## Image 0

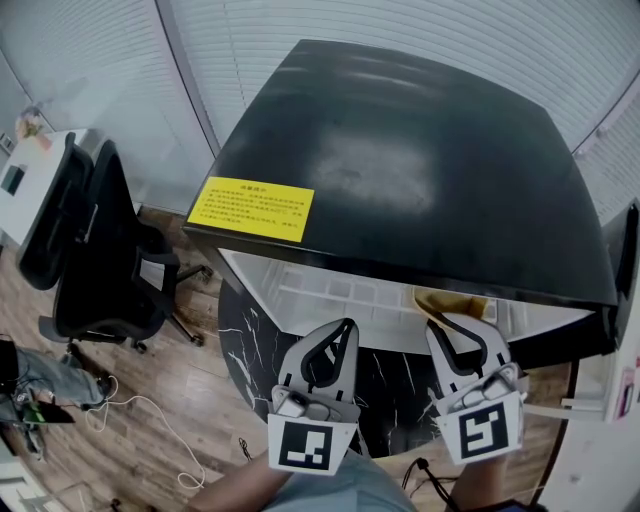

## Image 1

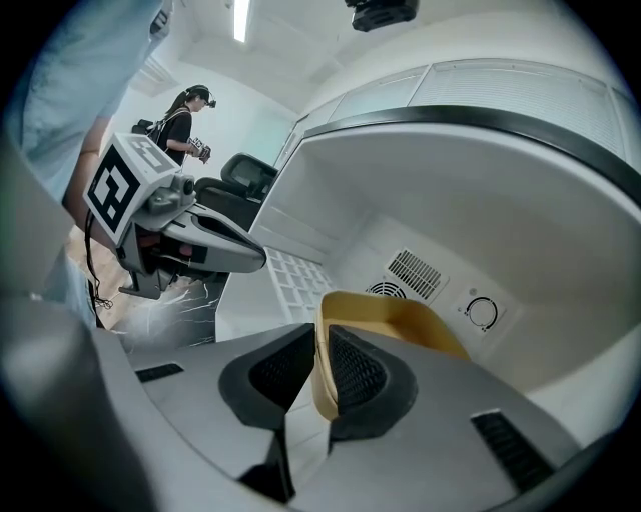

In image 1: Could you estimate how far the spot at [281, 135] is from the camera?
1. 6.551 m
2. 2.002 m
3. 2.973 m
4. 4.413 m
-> 3.
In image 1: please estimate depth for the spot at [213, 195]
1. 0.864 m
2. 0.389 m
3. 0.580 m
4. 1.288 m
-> 3.
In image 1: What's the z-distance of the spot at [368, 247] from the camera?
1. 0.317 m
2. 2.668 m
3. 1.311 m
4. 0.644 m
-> 1.
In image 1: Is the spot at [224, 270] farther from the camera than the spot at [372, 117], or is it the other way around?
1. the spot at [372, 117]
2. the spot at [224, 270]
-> 2.
